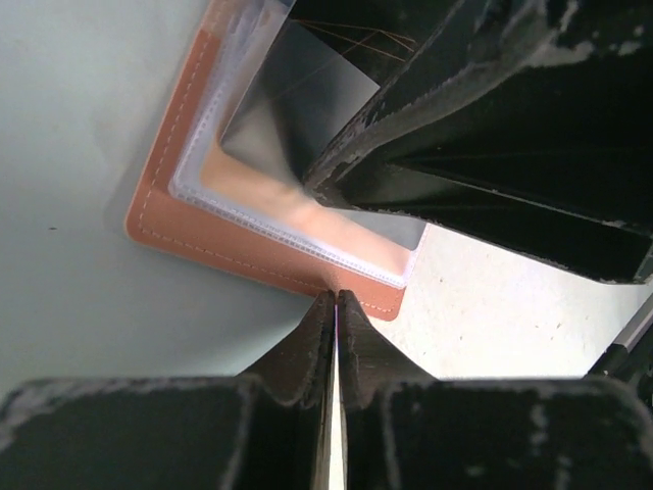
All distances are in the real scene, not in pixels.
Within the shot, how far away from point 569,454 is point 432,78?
0.173 ft

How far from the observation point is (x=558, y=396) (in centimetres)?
3.2

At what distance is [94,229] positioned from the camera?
110 mm

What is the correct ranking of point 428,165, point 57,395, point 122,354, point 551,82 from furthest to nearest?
point 122,354 > point 428,165 > point 551,82 > point 57,395

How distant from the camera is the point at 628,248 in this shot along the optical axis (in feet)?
0.273

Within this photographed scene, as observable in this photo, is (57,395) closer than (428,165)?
Yes

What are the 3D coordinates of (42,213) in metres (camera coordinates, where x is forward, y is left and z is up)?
(0.103, 0.066, 0.007)

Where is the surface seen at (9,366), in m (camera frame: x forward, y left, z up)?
(0.104, 0.074, -0.028)

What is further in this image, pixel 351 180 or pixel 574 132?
pixel 351 180

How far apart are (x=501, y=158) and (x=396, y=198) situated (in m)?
0.031

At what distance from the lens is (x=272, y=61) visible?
121 millimetres

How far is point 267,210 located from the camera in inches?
5.15

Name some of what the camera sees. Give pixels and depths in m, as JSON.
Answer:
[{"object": "card", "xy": [303, 113], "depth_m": 0.127}, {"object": "holder", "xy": [169, 225], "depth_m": 0.118}]

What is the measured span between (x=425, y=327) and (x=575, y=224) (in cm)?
10.5

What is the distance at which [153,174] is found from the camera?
0.377 ft

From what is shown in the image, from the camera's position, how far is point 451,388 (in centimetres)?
3.3

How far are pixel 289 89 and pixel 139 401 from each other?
0.351ft

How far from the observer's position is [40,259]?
10.4cm
